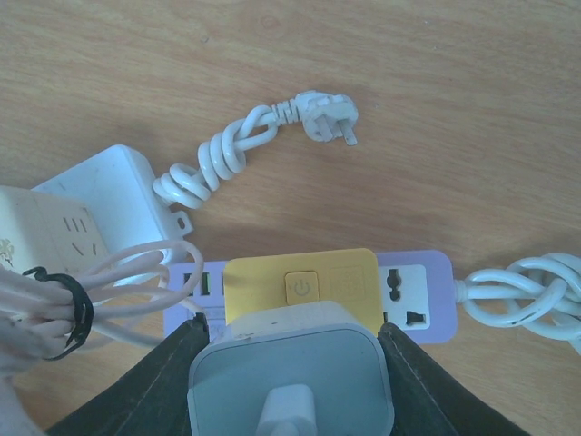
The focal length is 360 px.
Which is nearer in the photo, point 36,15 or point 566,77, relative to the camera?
point 566,77

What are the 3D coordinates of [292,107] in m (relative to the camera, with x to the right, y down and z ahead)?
(0.003, -0.066, 0.218)

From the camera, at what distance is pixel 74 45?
0.251 meters

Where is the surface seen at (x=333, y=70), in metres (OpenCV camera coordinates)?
(0.030, -0.096, 0.234)

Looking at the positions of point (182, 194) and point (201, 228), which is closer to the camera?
point (182, 194)

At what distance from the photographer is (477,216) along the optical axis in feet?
0.714

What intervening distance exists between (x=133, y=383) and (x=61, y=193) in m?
0.180

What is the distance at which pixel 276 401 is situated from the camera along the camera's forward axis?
7.3cm

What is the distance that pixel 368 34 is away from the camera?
23.5 centimetres

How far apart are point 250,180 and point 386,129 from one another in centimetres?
9.3

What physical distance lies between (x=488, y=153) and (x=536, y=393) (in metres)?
0.144

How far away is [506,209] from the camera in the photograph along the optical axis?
0.711 feet

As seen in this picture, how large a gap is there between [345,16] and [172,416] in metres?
0.248

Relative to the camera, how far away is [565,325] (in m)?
0.185

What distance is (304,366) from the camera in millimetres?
81

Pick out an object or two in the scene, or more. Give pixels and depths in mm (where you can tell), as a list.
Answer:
- yellow cube socket [304,283]
- white plug adapter [290,386]: 79 mm
- purple power strip [413,295]: 187 mm

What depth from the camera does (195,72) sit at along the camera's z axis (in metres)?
0.242

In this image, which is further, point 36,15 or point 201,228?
point 36,15
